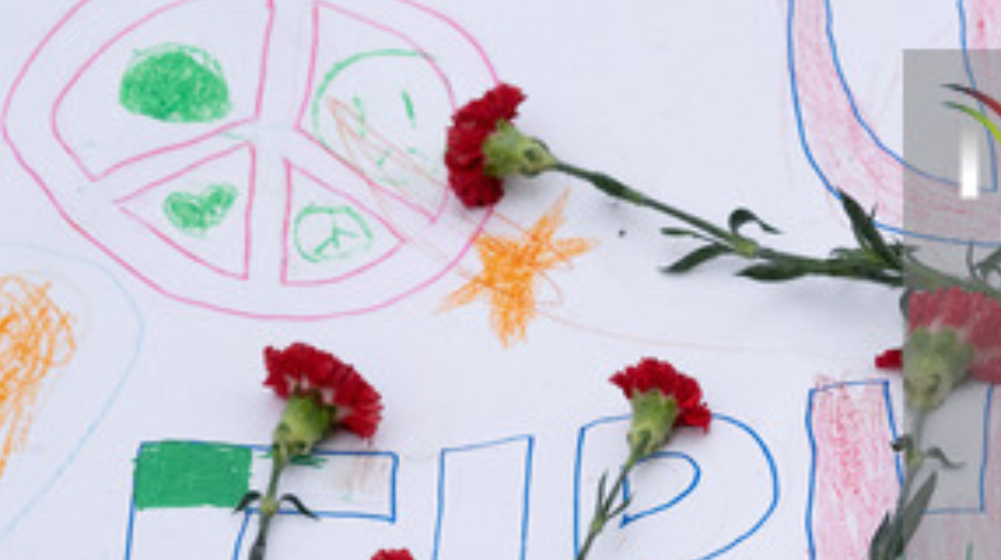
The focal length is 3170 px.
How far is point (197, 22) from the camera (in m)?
1.56
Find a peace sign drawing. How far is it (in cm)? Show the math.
Location: (253, 131)
Endpoints: (15, 82), (481, 218)
Size in the image = √((481 − 15)² + (218 − 82)²) = 485 px
True size ≈ 23.6 cm
Distance = focal length × true size / size in the image = 3170 × 23.6 / 485 = 154.3 cm
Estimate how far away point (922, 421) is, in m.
1.46
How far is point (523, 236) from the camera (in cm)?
152.2
